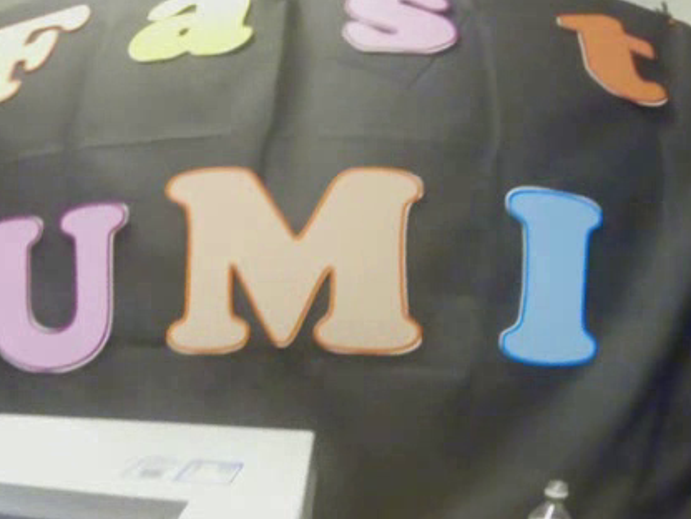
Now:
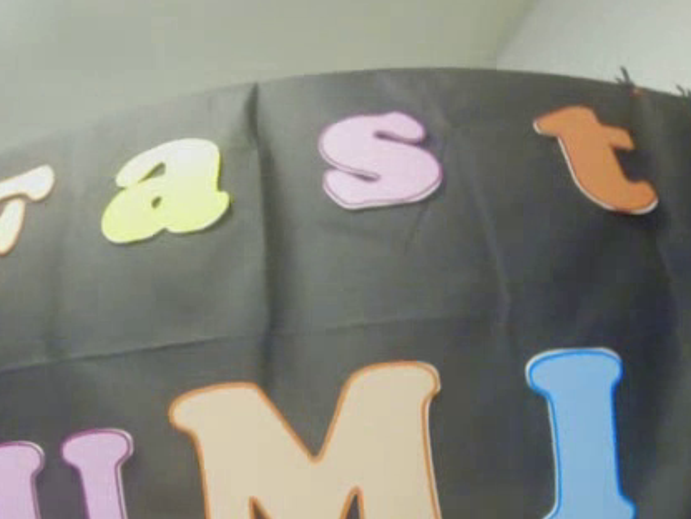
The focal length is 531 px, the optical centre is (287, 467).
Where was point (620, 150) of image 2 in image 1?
[639, 56]
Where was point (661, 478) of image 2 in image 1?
[626, 326]
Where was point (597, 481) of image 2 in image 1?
[562, 309]
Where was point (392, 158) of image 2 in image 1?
[412, 20]
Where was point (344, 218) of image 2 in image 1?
[357, 57]
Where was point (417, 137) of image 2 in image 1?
[440, 8]
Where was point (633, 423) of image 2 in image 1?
[605, 268]
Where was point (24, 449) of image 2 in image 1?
[25, 223]
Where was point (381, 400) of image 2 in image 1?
[365, 196]
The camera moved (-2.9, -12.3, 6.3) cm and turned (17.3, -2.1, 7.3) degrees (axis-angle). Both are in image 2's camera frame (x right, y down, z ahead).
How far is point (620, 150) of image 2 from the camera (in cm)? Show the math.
Same point in image 1: (639, 56)
Lens distortion: too large to triangulate
Depth ≈ 65.2 cm
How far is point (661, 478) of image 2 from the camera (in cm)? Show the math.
Same point in image 1: (626, 326)
Lens distortion: too large to triangulate
Depth ≈ 65.2 cm
